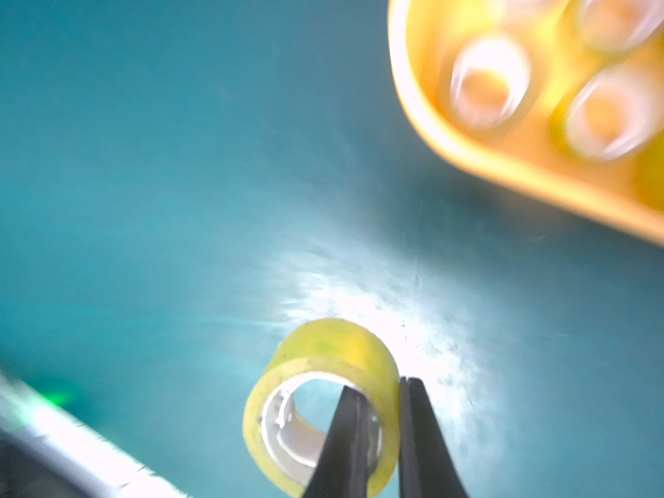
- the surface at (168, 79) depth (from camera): 8 in.
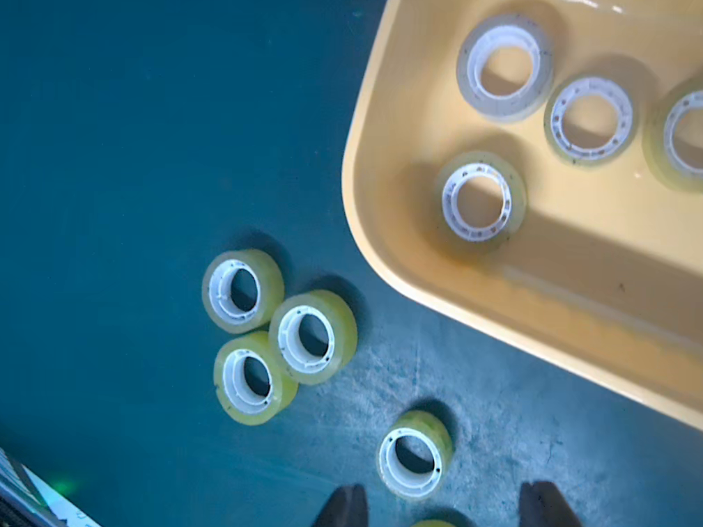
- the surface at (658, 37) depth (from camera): 8 in.
